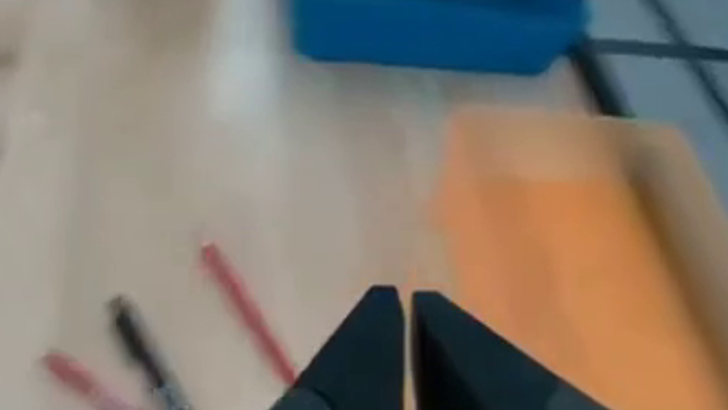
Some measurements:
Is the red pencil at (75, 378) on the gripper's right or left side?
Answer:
left
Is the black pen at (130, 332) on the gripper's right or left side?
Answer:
left
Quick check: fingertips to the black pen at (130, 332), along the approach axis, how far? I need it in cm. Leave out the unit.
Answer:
26.2
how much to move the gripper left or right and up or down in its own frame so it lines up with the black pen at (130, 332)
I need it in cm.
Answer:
left: 13.6 / down: 16.1
